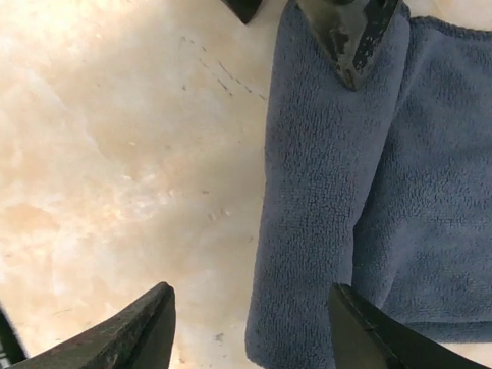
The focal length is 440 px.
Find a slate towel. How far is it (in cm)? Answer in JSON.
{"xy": [480, 181], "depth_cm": 20.6}
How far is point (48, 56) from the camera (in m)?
0.19
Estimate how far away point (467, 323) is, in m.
0.22
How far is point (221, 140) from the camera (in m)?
0.20
